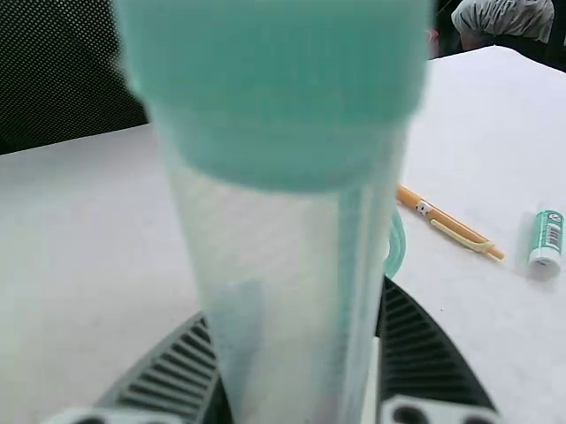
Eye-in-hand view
### Please report the distance between the lens and the pencil at [451, 225]. Measure in centimetres. Roughly is fine. Just the number.
32

### Please report the distance between the lens and pixel [36, 390]. Measure in centimetres. Roughly is fine. Just the number.
24

### Please report the distance between the lens and the tube at [547, 243]. Measure in centimetres. Roughly is fine. Just the number.
29

